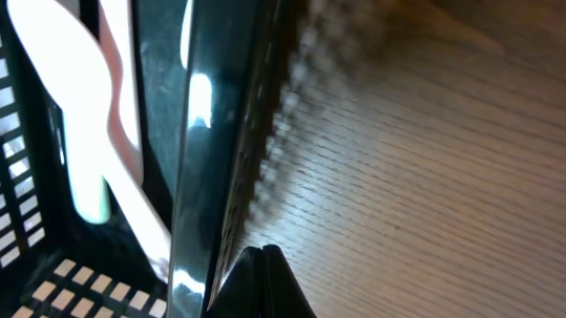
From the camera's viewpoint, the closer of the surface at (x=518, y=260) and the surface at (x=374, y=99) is the surface at (x=374, y=99).
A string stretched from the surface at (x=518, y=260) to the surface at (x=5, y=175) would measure 9.2 inches.
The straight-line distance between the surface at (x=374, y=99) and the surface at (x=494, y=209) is 2.5 inches.
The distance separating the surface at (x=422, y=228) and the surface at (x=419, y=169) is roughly 1.1 inches.
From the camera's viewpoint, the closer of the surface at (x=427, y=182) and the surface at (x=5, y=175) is the surface at (x=427, y=182).
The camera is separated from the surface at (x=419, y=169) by 5.3 inches.
